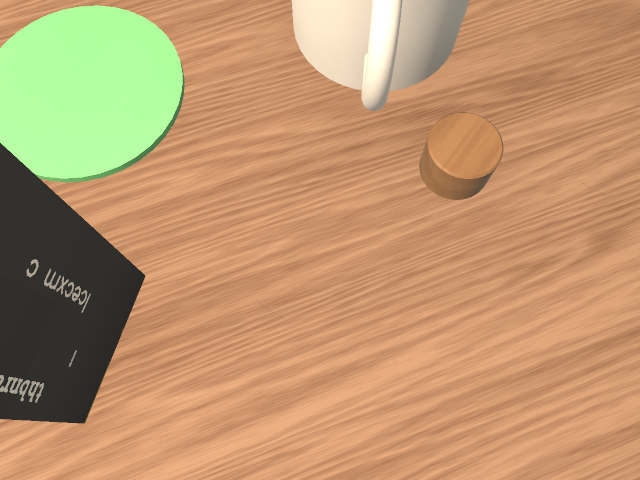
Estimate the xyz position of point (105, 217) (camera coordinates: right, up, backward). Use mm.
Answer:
(-94, 10, -243)

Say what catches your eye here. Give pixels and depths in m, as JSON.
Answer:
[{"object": "cylinder", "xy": [460, 155], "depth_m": 0.227}]

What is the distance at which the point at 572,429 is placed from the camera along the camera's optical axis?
0.21 metres

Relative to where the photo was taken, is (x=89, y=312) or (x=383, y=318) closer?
(x=89, y=312)

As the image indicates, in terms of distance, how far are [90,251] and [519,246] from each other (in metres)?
0.17

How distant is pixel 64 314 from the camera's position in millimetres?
176

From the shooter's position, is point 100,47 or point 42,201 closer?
point 42,201

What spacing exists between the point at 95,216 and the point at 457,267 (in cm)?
15.9

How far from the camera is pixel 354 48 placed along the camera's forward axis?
0.24 meters

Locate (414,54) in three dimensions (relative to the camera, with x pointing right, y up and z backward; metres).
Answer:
(0.041, 0.081, -0.242)

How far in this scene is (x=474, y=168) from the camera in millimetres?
225

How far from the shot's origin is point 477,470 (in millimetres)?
208

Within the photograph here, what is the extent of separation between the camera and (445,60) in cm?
26.8

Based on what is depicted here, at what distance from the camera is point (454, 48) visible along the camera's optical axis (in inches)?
10.73

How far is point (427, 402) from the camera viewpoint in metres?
0.22

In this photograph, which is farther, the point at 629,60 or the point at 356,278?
the point at 629,60

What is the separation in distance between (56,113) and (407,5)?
165mm

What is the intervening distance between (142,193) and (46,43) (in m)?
0.10
